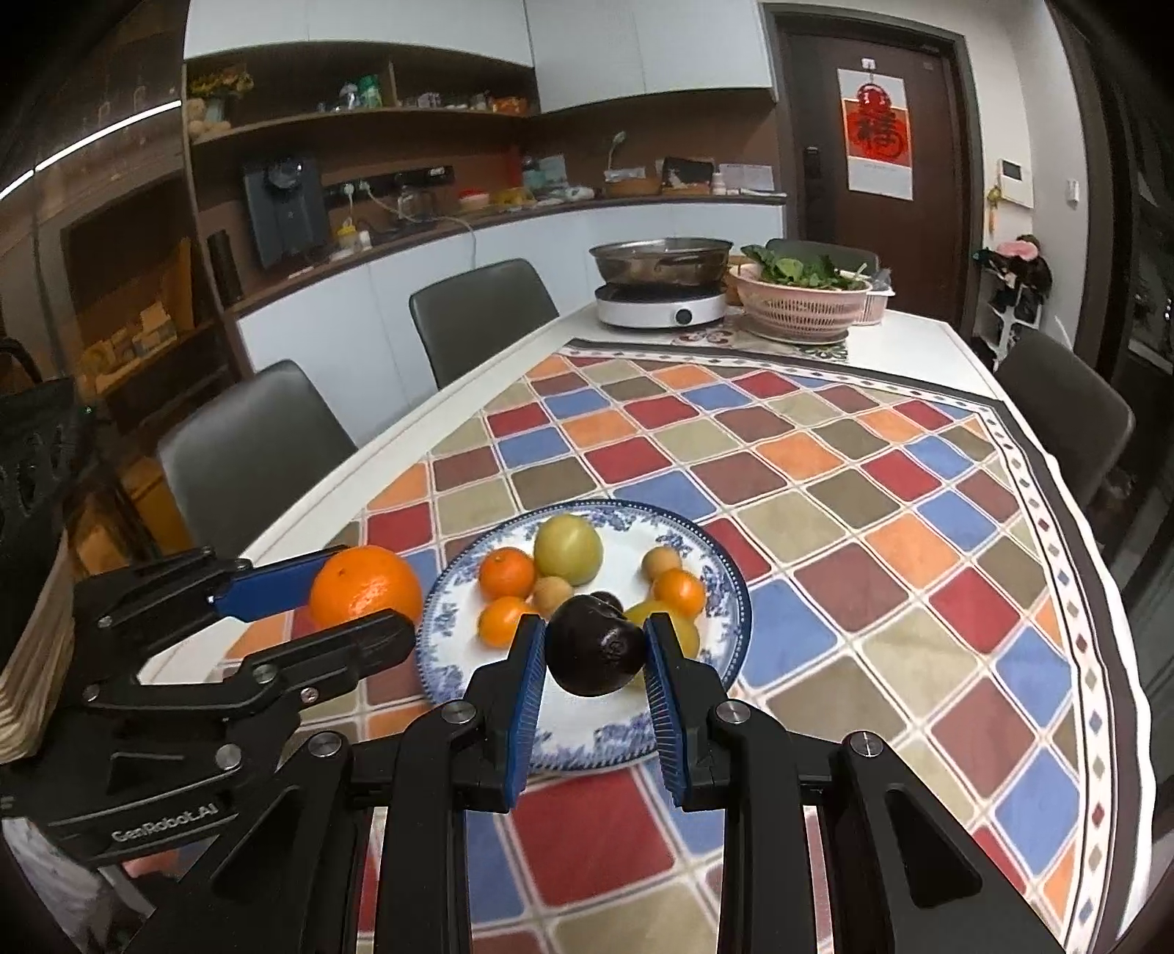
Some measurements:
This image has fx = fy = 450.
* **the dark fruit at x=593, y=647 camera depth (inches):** 4.3
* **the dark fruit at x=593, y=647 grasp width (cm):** 2.7
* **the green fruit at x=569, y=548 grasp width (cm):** 4.7
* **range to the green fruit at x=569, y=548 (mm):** 295
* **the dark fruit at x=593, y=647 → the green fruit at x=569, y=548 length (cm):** 18.7
